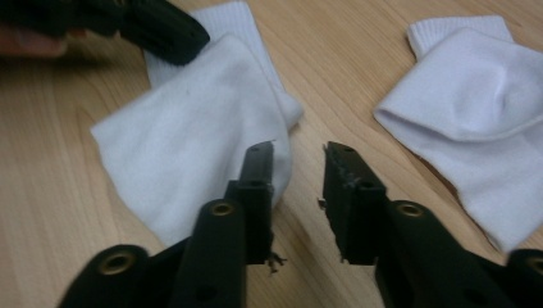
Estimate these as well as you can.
What's the depth of the spot at [44, 62] in this frame? 16.1 cm
What's the depth of the spot at [113, 273] in this frame? 5.3 cm
What's the depth of the spot at [436, 113] in this frame? 14.8 cm
What's the depth of the spot at [135, 73] in this frame? 16.1 cm
What's the depth of the spot at [45, 257] in this frame? 11.5 cm
What's the depth of the spot at [40, 266] in this frame? 11.4 cm
